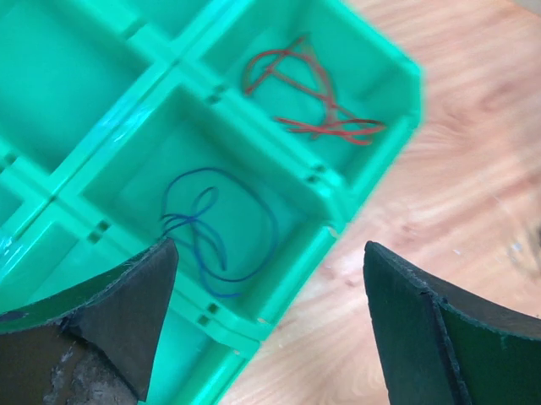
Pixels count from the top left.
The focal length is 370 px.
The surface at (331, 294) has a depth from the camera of 0.34 meters.
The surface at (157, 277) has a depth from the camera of 0.12 meters.
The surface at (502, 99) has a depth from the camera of 0.39 meters.
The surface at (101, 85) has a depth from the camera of 0.31 meters.
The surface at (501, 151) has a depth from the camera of 0.38 meters.
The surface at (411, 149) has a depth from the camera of 0.36 meters.
